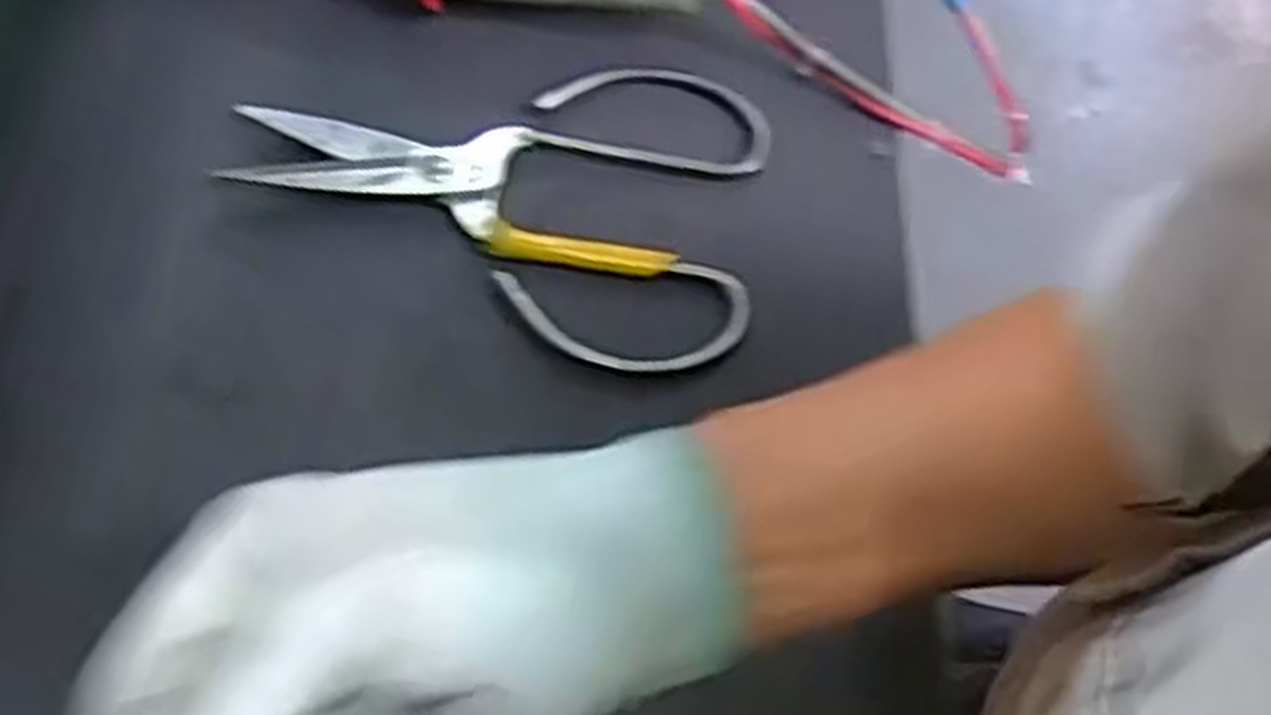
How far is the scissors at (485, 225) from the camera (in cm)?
48.3
